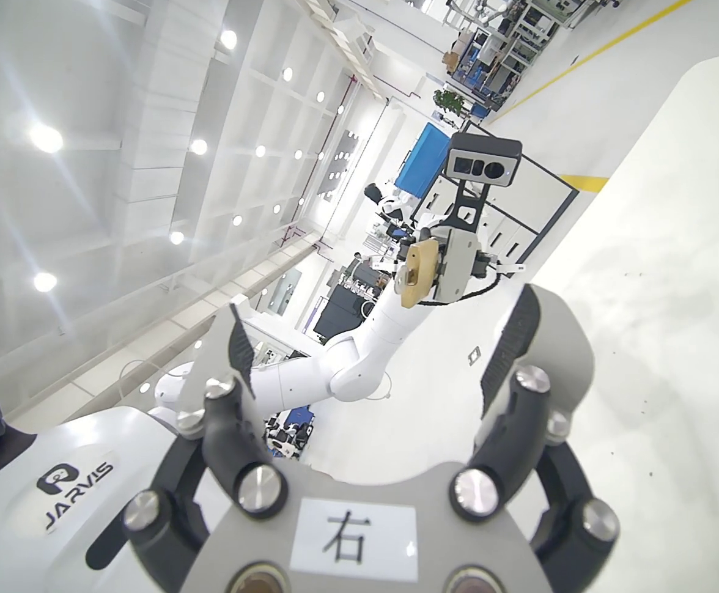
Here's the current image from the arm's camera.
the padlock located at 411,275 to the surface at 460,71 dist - 6.1 m
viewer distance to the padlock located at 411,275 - 0.2 m
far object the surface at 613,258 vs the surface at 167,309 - the surface at 167,309
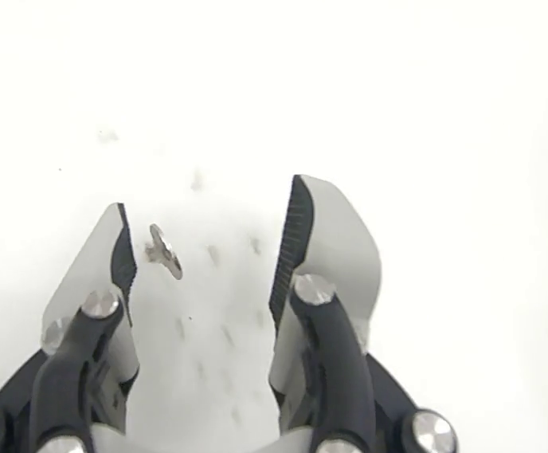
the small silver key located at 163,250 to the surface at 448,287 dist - 0.1 m
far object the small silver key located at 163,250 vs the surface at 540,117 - the surface at 540,117
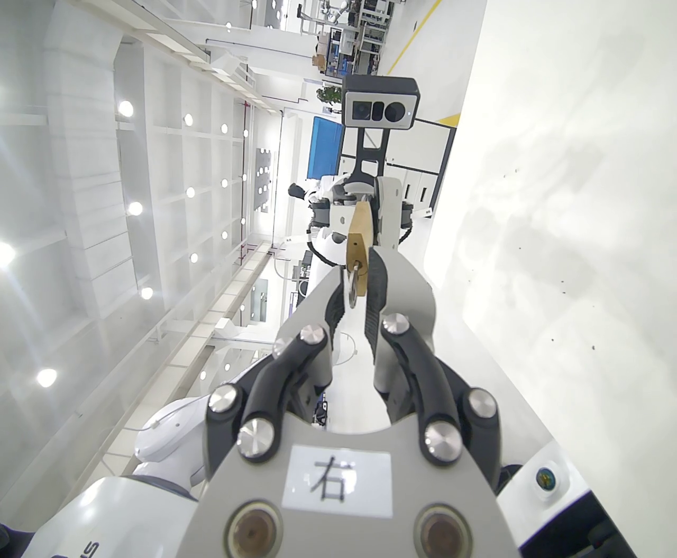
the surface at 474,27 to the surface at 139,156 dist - 4.3 m
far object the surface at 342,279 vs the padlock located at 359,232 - the padlock located at 359,232
